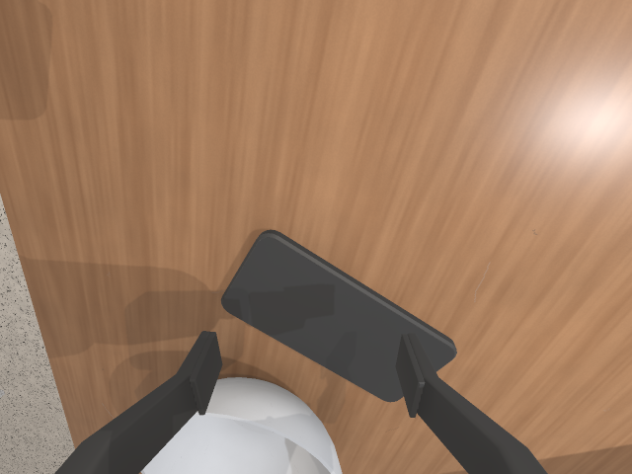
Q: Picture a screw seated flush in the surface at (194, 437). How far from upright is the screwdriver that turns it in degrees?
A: 48
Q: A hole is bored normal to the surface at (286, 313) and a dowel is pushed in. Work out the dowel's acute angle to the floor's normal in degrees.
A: 0
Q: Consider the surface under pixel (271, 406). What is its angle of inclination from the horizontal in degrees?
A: 71
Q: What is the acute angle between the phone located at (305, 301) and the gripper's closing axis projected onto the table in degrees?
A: 32
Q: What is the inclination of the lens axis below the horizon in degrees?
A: 64
